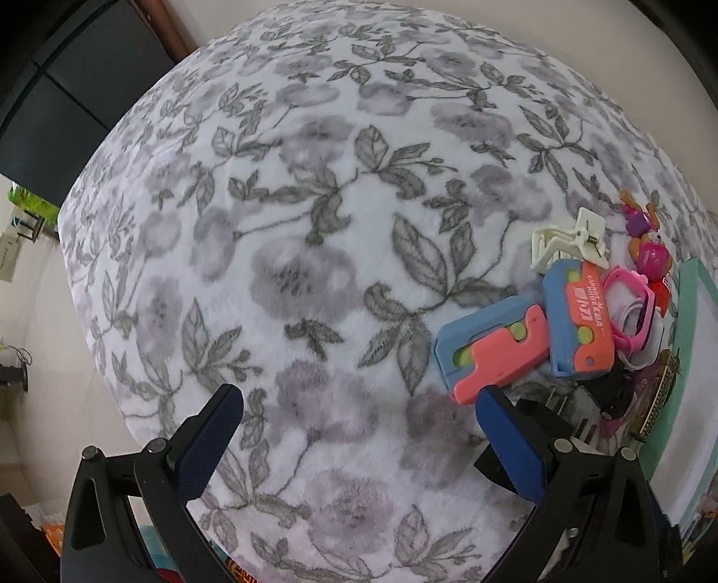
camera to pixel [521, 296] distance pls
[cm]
Around 15.4 cm.
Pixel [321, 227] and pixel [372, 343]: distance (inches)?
~3.3 in
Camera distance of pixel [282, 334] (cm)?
I'd say 16.7 cm.
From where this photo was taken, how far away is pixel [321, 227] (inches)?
Looks like 7.0 in.
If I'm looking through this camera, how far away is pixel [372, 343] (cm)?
16.0 cm from the camera.
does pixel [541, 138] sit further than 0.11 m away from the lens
Yes
